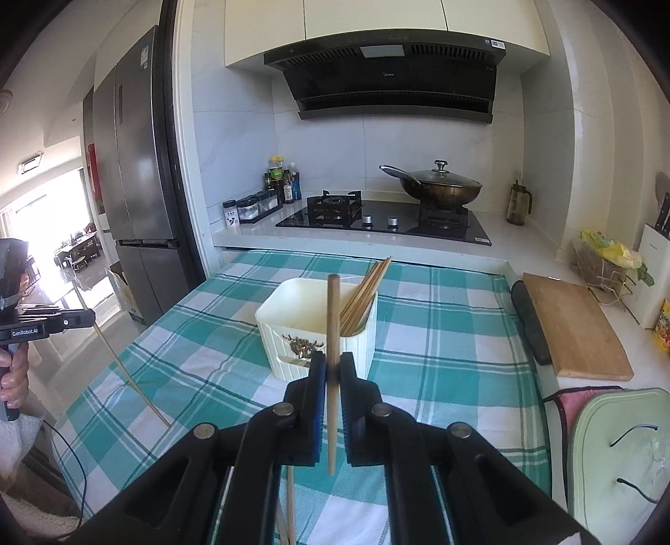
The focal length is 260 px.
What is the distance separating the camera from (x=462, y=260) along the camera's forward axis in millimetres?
654

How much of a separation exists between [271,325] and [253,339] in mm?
183

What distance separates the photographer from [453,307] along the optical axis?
542 millimetres

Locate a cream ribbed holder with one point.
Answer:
(293, 323)

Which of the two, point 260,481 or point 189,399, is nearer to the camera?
point 260,481

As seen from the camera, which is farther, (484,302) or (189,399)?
(484,302)

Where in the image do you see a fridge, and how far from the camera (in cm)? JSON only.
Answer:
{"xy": [130, 176], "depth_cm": 87.6}

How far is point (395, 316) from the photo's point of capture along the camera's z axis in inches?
20.97

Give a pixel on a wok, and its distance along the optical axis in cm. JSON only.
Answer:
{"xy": [440, 189], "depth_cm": 73.5}

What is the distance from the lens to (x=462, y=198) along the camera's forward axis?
2.476 feet

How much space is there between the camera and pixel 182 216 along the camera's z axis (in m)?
0.844

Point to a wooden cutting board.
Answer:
(578, 331)

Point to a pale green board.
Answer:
[620, 453]

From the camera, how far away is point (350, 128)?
1072 millimetres

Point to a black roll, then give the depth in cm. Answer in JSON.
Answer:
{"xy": [530, 323], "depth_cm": 39.1}

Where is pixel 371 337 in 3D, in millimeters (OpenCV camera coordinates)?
(61, 70, 375)

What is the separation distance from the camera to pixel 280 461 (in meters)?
0.067

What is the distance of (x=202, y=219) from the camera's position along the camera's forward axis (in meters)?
0.868

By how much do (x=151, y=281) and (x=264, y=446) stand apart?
152.4 cm

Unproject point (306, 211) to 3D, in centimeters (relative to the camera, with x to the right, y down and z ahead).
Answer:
(-10.5, -33.9, 106.7)

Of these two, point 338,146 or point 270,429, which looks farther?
point 338,146

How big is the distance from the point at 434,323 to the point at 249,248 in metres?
0.703

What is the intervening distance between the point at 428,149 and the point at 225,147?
0.901 m
